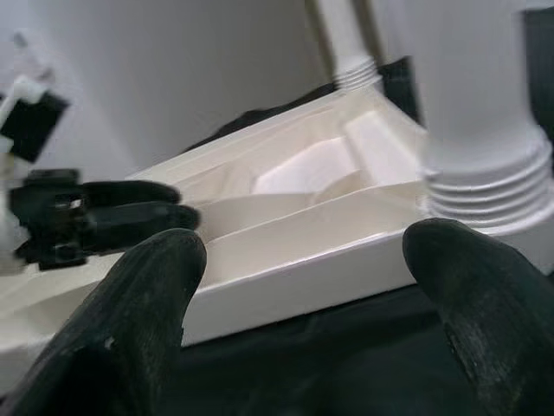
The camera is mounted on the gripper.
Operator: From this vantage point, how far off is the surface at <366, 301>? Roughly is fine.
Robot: 0.20 metres
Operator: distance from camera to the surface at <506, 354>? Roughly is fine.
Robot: 0.06 metres
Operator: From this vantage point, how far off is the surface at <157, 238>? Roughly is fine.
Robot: 0.09 metres
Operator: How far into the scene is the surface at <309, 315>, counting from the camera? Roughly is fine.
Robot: 0.21 metres
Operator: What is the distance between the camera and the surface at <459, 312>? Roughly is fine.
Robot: 0.07 metres
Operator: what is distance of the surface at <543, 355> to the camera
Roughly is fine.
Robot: 0.06 metres
